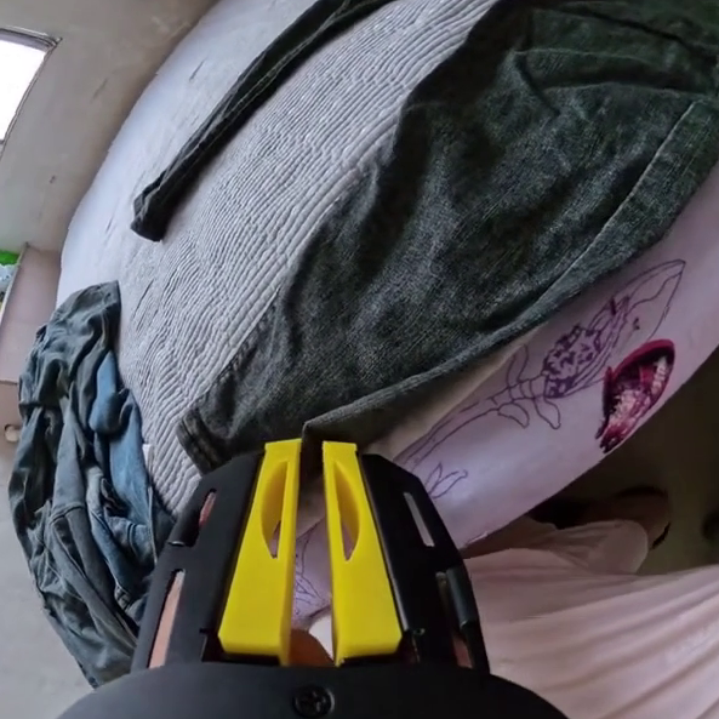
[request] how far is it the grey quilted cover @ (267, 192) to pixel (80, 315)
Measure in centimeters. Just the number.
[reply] 52.1
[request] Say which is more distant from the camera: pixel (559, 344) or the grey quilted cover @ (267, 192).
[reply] grey quilted cover @ (267, 192)
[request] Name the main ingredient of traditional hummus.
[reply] Chickpeas
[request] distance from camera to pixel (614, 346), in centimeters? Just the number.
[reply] 13.8
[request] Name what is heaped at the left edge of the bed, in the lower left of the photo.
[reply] A pile of denim clothes
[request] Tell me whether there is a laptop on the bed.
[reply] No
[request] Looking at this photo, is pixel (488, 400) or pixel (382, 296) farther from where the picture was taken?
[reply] pixel (382, 296)
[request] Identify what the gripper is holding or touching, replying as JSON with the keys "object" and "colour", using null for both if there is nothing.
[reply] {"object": "denim garment", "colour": "dark grey"}
